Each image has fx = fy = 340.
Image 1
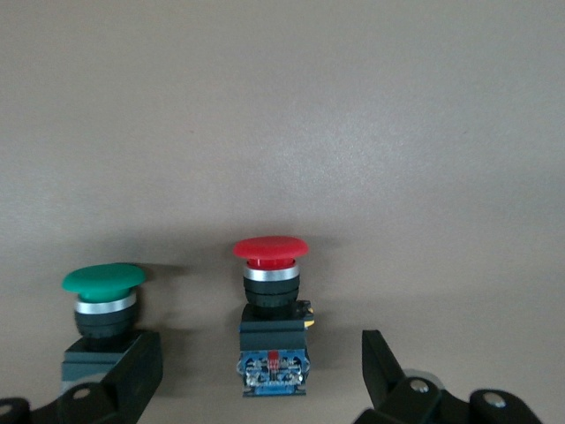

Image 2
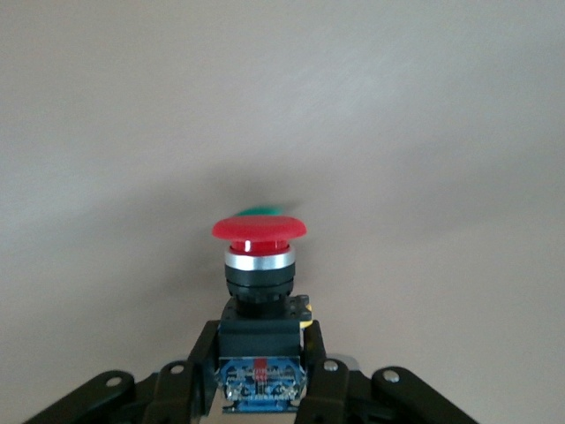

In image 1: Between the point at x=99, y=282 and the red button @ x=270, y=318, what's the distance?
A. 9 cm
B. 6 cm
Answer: A
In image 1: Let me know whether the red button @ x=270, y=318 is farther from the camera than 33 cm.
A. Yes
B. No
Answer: B
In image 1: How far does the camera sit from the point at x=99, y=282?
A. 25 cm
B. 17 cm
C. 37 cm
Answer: B
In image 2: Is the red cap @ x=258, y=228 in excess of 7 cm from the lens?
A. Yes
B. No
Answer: A
